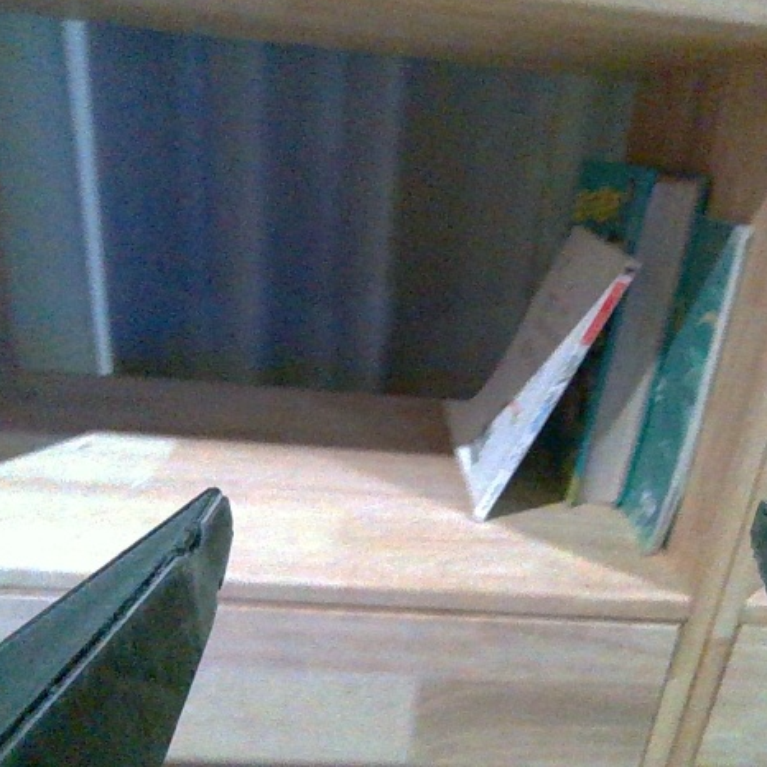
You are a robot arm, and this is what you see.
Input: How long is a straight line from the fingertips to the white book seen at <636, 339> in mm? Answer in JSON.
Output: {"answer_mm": 380}
